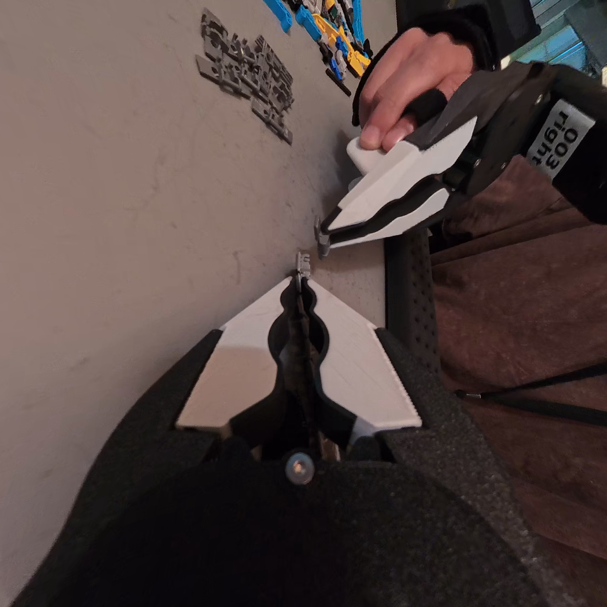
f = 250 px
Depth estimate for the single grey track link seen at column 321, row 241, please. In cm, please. 15.4 cm
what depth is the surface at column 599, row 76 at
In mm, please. 3885 mm
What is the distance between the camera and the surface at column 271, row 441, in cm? 13.8 cm
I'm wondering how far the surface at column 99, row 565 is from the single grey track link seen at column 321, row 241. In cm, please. 14.5 cm
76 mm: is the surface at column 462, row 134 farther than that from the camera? yes
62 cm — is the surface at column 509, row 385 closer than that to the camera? yes
